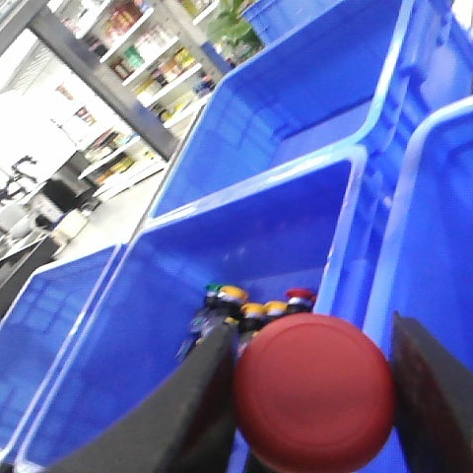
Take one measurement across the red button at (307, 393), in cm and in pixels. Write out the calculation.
True size ≈ 3.5 cm
Edges: (234, 393), (393, 393)
Size in pixels = 393 - 234 = 159 px
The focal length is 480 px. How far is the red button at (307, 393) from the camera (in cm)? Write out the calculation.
Depth = focal length × true size / size in pixels = 480 × 3.5 / 159 = 10.6 cm
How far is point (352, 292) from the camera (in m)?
0.358
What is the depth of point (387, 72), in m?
0.473
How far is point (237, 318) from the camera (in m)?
0.652
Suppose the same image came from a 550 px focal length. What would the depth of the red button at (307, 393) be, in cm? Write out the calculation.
Depth = focal length × true size / size in pixels = 550 × 3.5 / 159 = 12.1 cm
